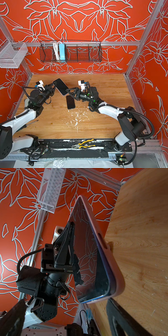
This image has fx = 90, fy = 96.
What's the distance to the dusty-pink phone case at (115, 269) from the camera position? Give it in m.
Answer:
0.096
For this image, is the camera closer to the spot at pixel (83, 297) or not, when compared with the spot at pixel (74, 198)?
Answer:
Yes.
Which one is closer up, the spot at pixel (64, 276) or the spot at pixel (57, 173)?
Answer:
spot at pixel (64, 276)
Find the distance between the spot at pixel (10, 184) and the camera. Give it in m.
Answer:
0.496
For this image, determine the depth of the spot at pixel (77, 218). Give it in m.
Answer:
0.166
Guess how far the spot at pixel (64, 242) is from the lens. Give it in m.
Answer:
0.188
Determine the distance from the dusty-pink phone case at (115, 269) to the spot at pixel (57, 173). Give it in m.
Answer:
0.556
